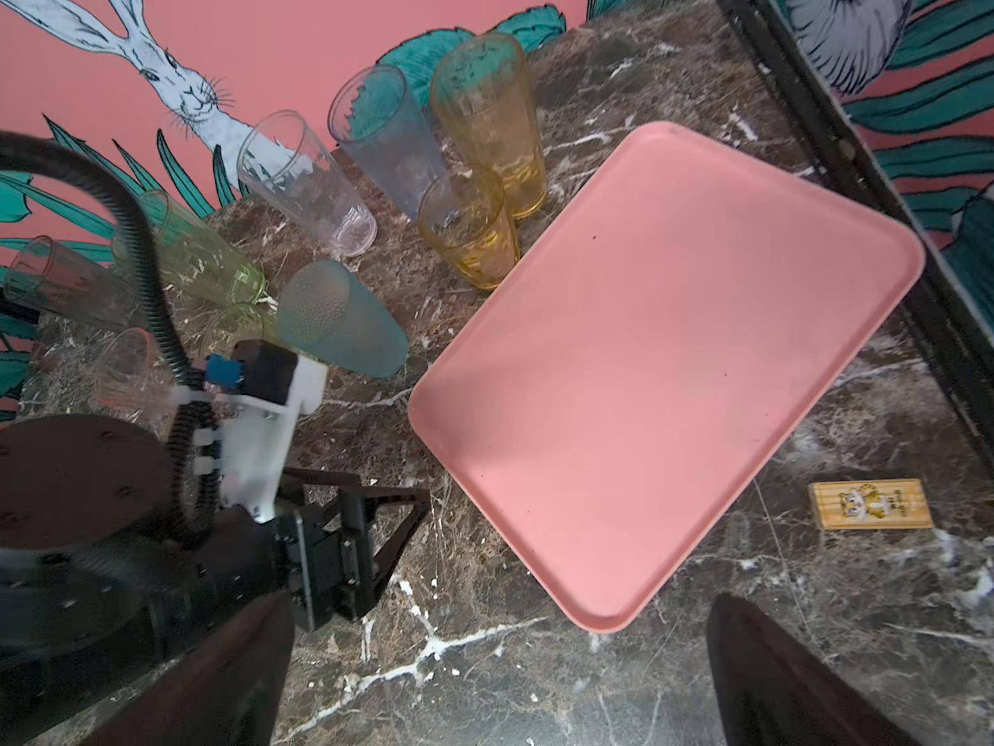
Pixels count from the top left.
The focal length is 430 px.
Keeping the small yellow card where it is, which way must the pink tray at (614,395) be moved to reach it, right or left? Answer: right
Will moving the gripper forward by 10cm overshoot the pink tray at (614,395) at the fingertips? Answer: no
